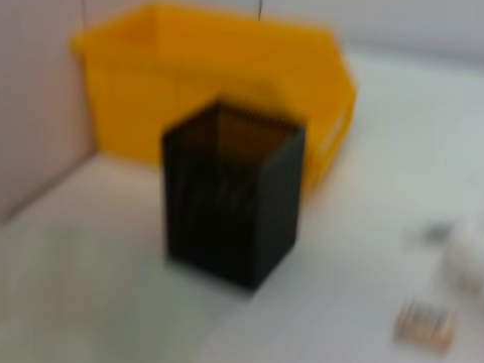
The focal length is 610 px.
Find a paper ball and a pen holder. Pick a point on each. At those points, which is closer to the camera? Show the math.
Paper ball: at (481, 260), depth ≈ 44.3 cm
Pen holder: at (234, 196), depth ≈ 37.0 cm
Depths: 37.0 < 44.3
Closer: pen holder
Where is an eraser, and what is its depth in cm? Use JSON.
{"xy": [426, 325], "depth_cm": 39.5}
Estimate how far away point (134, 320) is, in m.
0.40
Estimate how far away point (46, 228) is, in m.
0.48
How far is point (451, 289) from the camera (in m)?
0.44
